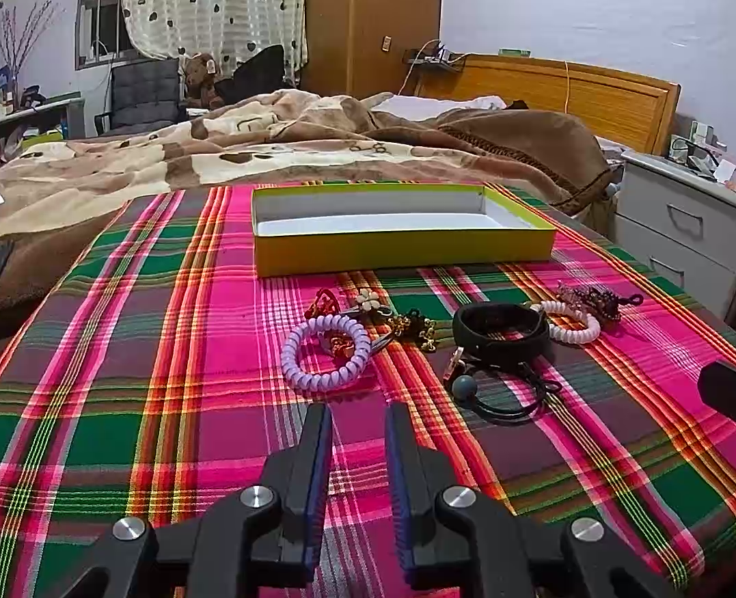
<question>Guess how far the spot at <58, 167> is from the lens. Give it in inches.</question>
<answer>33.4 inches</answer>
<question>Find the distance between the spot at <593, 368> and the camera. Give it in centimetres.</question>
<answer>24.2 centimetres</answer>
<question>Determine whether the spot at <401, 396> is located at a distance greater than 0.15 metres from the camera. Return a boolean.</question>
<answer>true</answer>
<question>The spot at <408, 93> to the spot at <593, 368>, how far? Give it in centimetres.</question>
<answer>224.5 centimetres</answer>
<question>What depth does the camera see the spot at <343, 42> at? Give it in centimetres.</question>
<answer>195.8 centimetres</answer>
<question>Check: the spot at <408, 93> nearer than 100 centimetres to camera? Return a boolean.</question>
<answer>false</answer>
